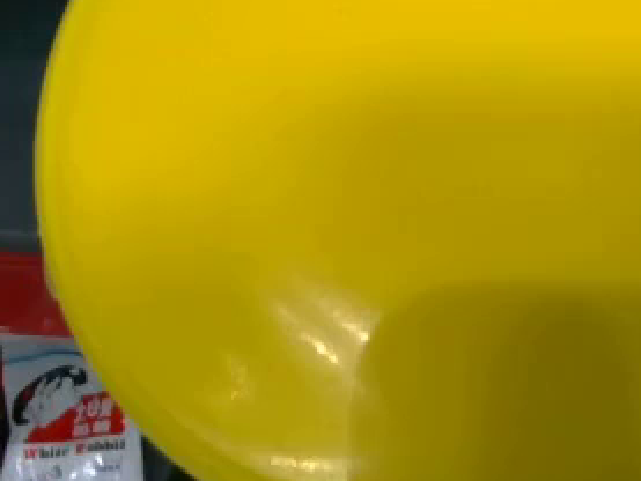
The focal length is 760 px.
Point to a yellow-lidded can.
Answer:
(484, 206)

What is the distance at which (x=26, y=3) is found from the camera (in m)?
0.491

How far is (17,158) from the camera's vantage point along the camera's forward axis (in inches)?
15.57

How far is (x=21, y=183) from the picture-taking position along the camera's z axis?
0.382 m

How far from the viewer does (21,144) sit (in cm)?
40.3

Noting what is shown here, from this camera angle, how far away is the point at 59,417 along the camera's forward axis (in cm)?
71.1

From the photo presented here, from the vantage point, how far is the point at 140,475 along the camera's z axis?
0.696m
